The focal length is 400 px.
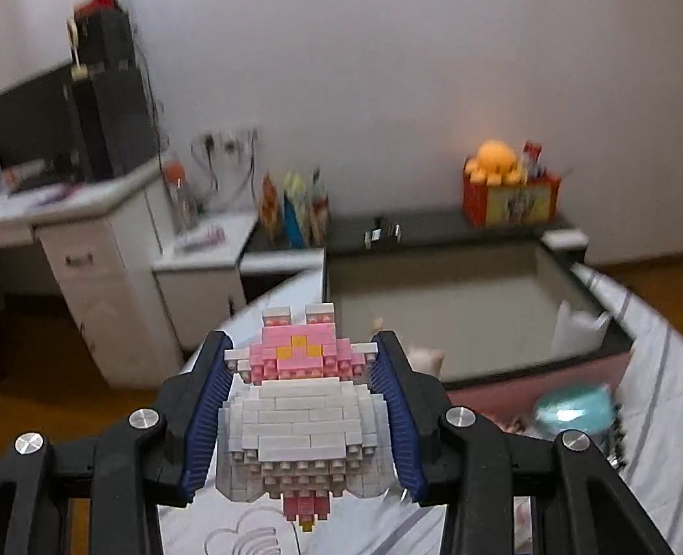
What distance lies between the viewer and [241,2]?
1.120m

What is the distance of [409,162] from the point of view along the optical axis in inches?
55.94

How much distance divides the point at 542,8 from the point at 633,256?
1.252 m

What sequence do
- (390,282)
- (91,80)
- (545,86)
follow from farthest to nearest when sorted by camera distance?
(545,86) > (91,80) > (390,282)

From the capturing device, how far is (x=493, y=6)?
112.0cm

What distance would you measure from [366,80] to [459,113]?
0.363m

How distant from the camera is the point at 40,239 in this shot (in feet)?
3.226

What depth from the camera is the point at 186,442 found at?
7.1cm

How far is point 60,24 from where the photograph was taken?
3.577 ft

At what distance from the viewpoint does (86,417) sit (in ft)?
3.863

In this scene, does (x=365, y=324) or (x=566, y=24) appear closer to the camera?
(x=365, y=324)

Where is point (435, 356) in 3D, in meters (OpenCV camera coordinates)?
(0.079, 0.066, 0.325)

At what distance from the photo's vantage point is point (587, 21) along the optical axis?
3.641 feet

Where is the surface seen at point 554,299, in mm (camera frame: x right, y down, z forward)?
(255, 31, 431)

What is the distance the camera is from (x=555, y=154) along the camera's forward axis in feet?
4.573

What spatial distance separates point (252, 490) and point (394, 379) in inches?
1.79

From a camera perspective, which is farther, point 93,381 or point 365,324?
point 93,381

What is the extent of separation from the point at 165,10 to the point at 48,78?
525 mm

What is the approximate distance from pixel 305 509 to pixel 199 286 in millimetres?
1236

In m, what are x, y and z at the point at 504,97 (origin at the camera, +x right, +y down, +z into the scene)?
(0.621, -0.643, 1.290)

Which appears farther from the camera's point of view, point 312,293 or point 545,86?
point 545,86

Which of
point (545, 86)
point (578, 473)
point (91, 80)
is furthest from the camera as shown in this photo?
point (545, 86)

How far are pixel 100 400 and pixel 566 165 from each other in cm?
204.5
